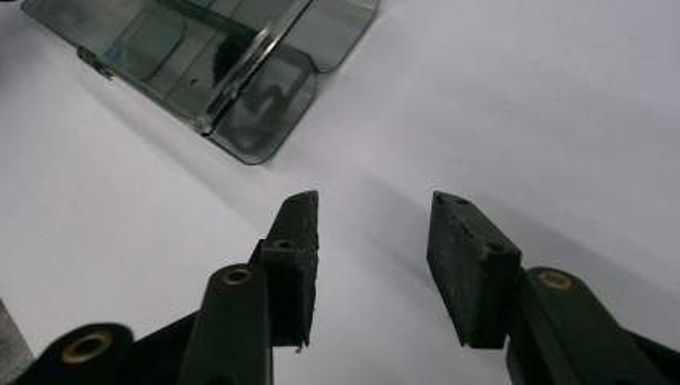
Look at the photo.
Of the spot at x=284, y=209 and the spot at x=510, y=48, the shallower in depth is the spot at x=284, y=209.
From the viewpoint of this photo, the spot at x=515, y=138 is 0.151 m away.
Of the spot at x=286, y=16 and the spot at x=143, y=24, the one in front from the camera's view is the spot at x=286, y=16.
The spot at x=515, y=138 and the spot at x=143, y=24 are 0.266 m apart.
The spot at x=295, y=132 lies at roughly 0.186 m from the camera.
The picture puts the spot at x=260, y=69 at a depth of 0.148 m.
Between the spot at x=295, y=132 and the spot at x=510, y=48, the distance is 0.113 m.
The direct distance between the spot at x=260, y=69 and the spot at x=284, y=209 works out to 0.083 m.
